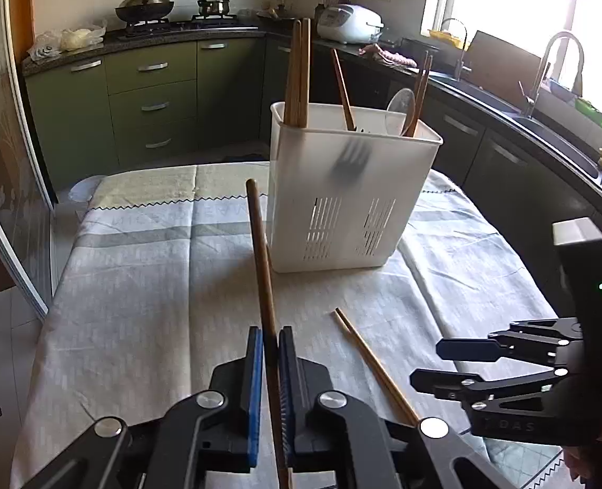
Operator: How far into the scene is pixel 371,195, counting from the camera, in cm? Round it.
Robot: 27
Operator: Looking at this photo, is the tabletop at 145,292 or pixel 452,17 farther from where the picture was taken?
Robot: pixel 452,17
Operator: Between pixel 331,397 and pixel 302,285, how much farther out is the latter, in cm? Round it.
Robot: 24
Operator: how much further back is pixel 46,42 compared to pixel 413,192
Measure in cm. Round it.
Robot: 71
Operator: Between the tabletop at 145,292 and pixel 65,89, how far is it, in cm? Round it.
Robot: 144
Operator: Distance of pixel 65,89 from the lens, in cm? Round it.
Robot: 107
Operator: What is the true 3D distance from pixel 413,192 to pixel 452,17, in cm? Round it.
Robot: 167
